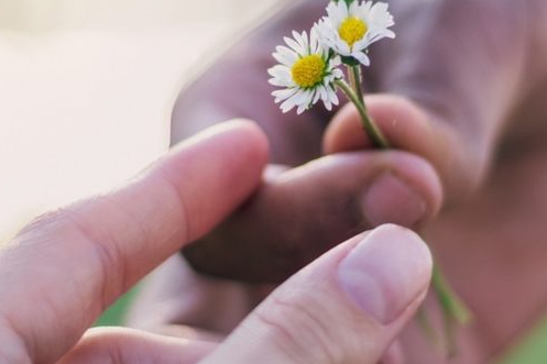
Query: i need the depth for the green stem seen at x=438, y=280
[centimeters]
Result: Measured from the camera, the green stem seen at x=438, y=280 is 36.9 centimeters away.
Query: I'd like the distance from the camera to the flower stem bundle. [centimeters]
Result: The image puts the flower stem bundle at a depth of 34.1 centimeters.
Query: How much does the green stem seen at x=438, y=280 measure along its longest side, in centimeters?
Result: In real life, the green stem seen at x=438, y=280 is about 7.1 centimeters long.
